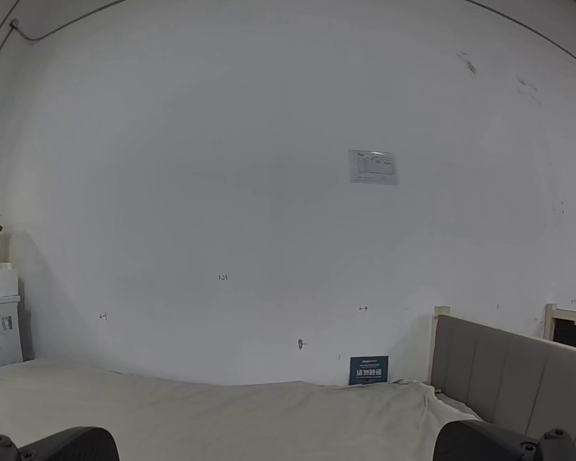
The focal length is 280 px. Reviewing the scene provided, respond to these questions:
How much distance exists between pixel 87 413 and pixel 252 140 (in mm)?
1288

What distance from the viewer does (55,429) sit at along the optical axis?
1.564ft

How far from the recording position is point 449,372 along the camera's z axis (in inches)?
33.16

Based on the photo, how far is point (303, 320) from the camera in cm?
115.7

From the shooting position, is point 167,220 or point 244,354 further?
point 167,220

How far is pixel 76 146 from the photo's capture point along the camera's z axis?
1338 mm

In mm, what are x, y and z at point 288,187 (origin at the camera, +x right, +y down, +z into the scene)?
(5, -191, 1255)

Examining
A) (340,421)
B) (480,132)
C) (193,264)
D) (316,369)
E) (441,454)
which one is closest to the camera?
(441,454)

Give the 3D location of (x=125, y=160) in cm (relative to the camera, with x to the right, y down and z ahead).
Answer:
(-83.1, -39.6, 130.2)

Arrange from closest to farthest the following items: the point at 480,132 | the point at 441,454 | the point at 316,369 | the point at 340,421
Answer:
the point at 441,454 < the point at 340,421 < the point at 316,369 < the point at 480,132

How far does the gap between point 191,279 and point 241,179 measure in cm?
49.7

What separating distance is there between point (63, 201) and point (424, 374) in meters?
2.108

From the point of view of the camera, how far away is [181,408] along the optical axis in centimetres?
78.2

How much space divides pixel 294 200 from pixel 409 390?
93.2cm

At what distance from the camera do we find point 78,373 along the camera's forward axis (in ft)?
3.094

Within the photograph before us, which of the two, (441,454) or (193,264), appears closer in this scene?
(441,454)

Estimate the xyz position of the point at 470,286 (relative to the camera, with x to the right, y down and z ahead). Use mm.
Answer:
(883, 232, 1164)

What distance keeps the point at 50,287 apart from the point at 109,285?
45.8cm

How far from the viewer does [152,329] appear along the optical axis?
3.787 feet

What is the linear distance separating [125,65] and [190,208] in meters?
1.130

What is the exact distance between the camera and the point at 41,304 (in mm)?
1187

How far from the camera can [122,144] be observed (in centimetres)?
131.9

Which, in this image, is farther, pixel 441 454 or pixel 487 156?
pixel 487 156
